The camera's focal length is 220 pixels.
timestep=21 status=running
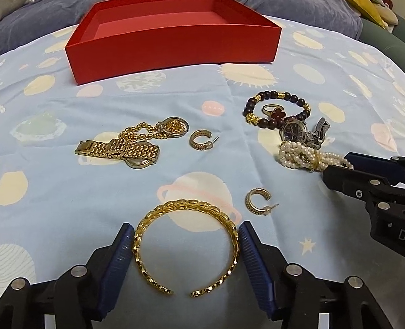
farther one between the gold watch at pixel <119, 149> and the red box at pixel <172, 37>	red box
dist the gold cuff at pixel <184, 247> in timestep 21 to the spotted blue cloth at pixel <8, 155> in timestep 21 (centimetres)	17.5
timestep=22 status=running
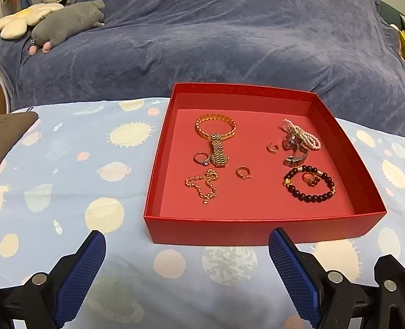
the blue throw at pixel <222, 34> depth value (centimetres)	74.6
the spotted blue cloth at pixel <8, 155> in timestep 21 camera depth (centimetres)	14.2
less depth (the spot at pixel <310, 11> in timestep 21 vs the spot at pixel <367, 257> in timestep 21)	spot at pixel <367, 257> in timestep 21
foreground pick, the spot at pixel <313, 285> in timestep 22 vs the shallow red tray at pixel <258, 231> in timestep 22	spot at pixel <313, 285> in timestep 22
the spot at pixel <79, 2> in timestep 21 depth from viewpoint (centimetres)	57.8
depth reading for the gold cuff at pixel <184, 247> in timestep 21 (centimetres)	11.6
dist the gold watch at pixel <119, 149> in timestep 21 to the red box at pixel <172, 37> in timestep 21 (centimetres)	12.9
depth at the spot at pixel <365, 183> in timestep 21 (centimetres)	10.8
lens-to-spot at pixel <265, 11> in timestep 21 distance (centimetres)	73.6
